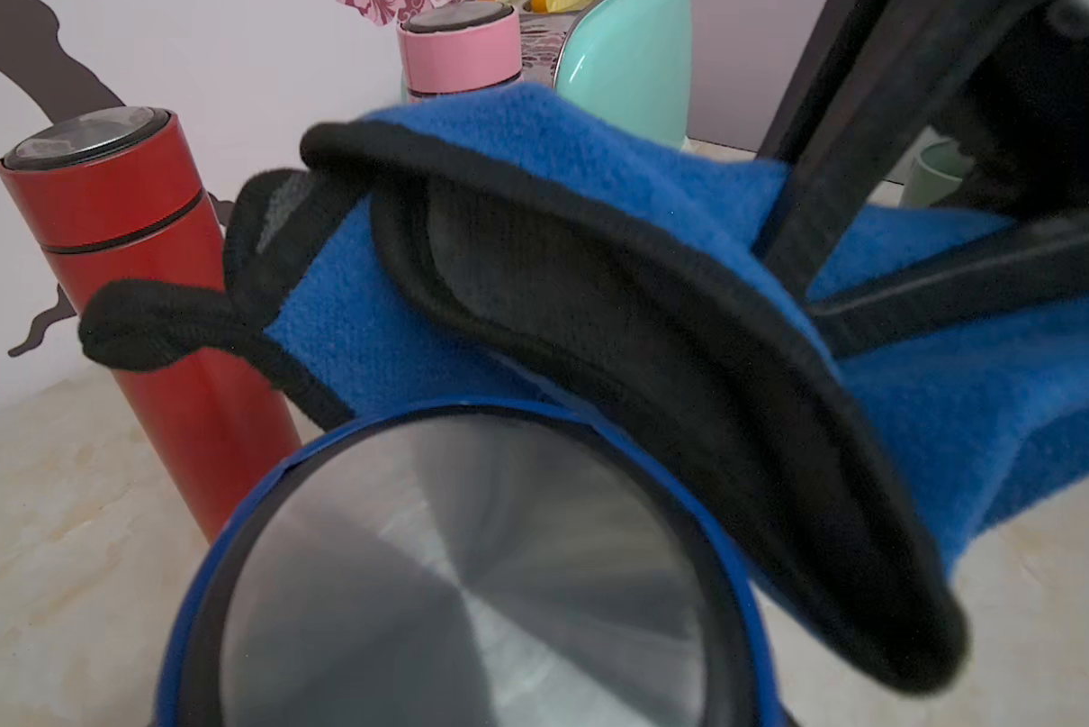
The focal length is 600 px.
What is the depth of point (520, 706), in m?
0.06
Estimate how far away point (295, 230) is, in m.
0.10
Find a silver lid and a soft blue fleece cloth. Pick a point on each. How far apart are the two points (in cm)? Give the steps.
Silver lid: pixel (465, 665), depth ≈ 6.5 cm
Soft blue fleece cloth: pixel (1018, 402), depth ≈ 7.9 cm
Gap in the image plane ≈ 7.7 cm
Depth gap = 7.9 − 6.5 = 1.4 cm
Total distance = √(gap in the image plane² + depth gap²) = √(7.7² + 1.4²) = 7.8 cm
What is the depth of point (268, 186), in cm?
11.7
